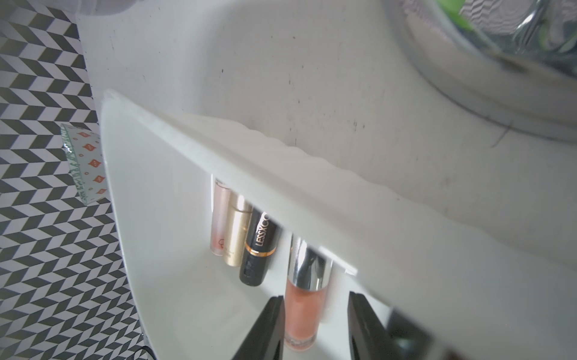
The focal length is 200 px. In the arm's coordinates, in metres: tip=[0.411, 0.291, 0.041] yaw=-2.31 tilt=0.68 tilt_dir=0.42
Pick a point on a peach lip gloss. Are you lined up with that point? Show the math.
Peach lip gloss: at (300, 308)
Spot straight below the gripper: (329, 286)
Offset right in the picture ~ -0.012 m
Offset up in the picture ~ -0.012 m
Picture right, in the arm's axes = (cos(yaw), sin(yaw)) = (cos(-2.31), sin(-2.31)) = (-0.674, -0.739)
Picture up, in the arm's axes = (-sin(yaw), cos(yaw)) = (0.739, -0.674)
Move = offset right * picture right + offset up * picture up = -0.012 * (-0.674, -0.739) + (-0.012) * (0.739, -0.674) = (-0.001, 0.017) m
Target = tip + move = (0.411, 0.291) + (-0.001, 0.017) = (0.410, 0.308) m
Length of the move = sqrt((-0.001)**2 + 0.017**2) = 0.017 m
Lined up (within 0.02 m)? 0.017 < 0.02, so yes
